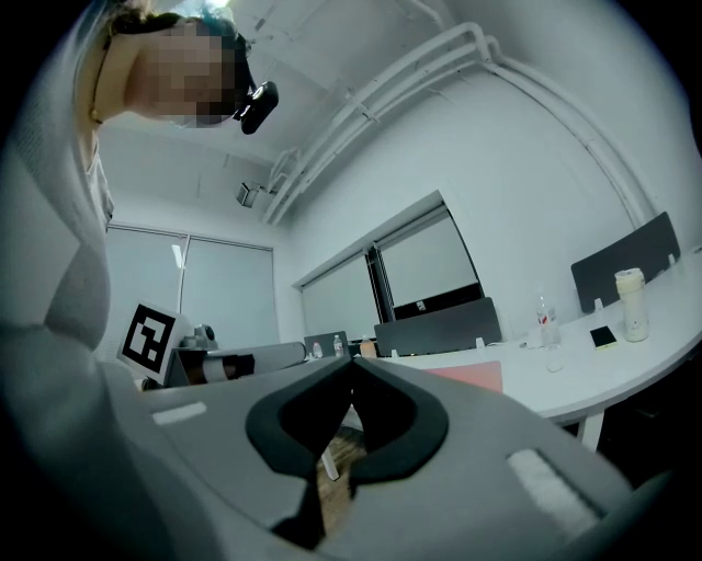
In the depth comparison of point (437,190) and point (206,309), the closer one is point (437,190).
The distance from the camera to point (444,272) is 1.1 meters.
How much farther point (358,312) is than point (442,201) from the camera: 0.5 meters.
